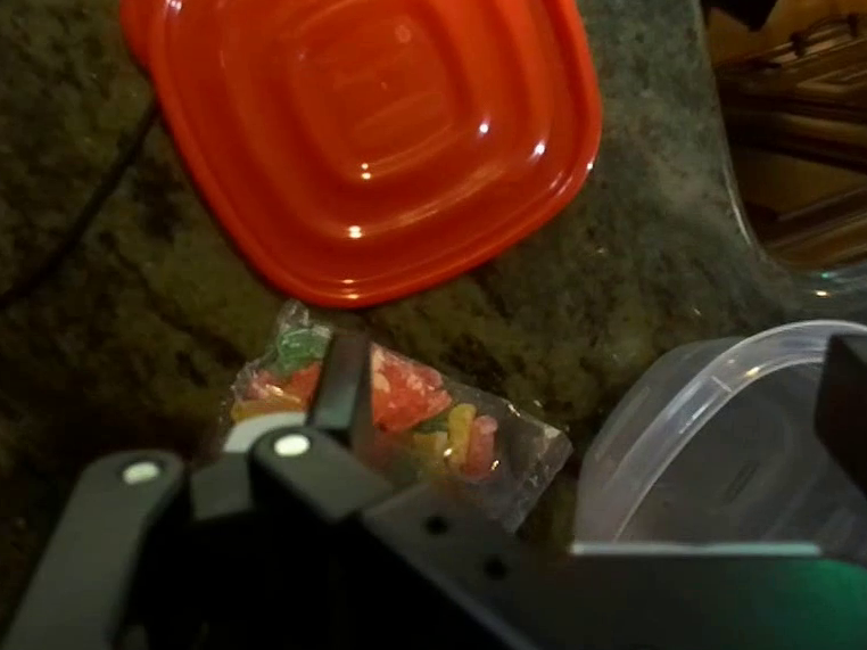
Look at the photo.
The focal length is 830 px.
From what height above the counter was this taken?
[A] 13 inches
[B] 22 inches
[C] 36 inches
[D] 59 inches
[A] 13 inches
